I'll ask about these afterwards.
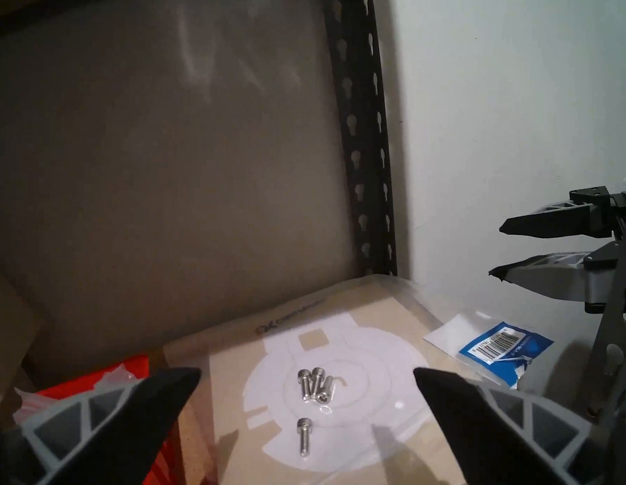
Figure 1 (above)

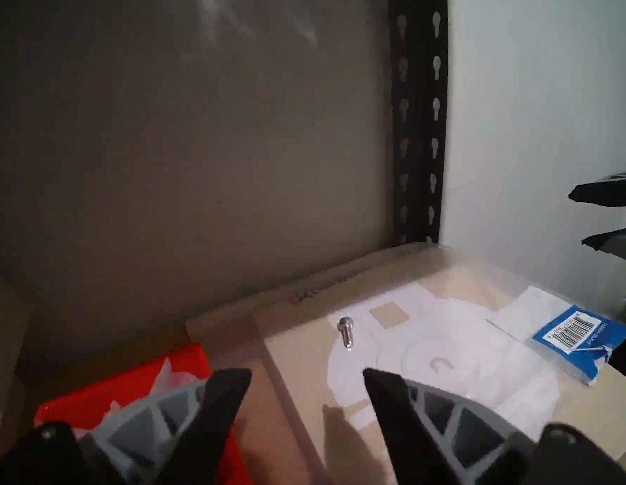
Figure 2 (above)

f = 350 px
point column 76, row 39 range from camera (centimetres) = 22.0
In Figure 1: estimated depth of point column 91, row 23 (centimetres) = 27.9
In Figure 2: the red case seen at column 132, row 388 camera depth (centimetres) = 17.7
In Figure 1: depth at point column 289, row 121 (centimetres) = 37.1
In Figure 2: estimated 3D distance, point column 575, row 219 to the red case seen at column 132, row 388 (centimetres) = 73.1
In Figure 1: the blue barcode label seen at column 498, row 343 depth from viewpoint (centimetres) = 23.1
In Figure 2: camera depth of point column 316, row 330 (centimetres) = 24.0
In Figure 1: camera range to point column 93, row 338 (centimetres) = 37.1
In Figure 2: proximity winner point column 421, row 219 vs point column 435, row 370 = point column 435, row 370
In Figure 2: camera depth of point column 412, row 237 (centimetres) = 41.1
